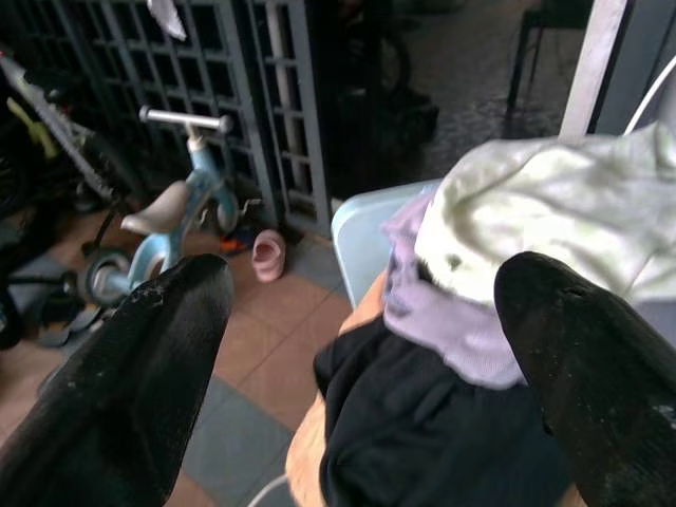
1. Which of point [293, 48] and the black cloth at [423, 423] is at the front, depth-wise? Answer in a sentence.
Point [293, 48] and the black cloth at [423, 423] differ in depth, and the closer of them is the black cloth at [423, 423].
2. Could you work out the distance between point [606, 266] and the black cloth at [423, 423]? Answer in a sentence.
Measured in 3D, the distance from point [606, 266] to the black cloth at [423, 423] is 150 mm.
3. Which is the more distant of point [281, 284] and point [489, 459]? Answer in a sentence.
Ranking point [281, 284] and point [489, 459] by depth, the farther comes out as point [281, 284].
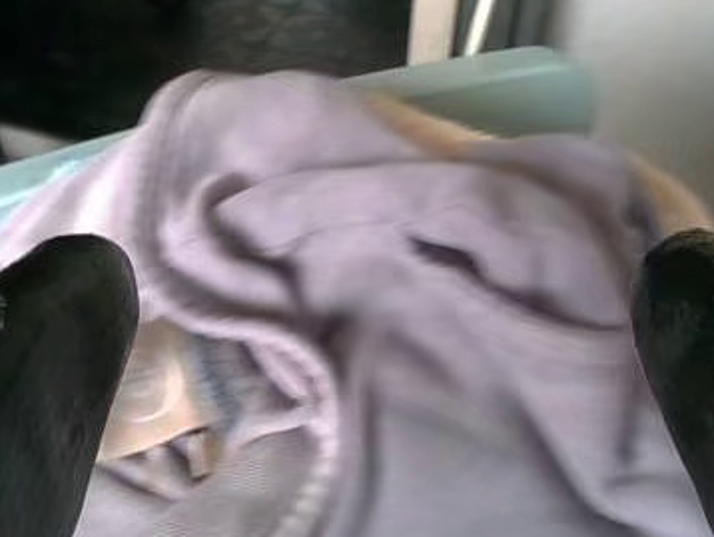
4. Which of point [94, 420] and point [415, 314] is at the front, depth-wise? Answer in a sentence.
Point [94, 420] and point [415, 314] differ in depth, and the closer of them is point [94, 420].
5. Could you work out the distance between point [32, 490] and the lilac garment at [431, 358]? Answer in a sentence.
Measured in 3D, the distance from point [32, 490] to the lilac garment at [431, 358] is 164 mm.
6. Which is the more distant of the lilac garment at [431, 358] and point [32, 490]? Answer in a sentence.
Ranking the lilac garment at [431, 358] and point [32, 490] by depth, the farther comes out as the lilac garment at [431, 358].
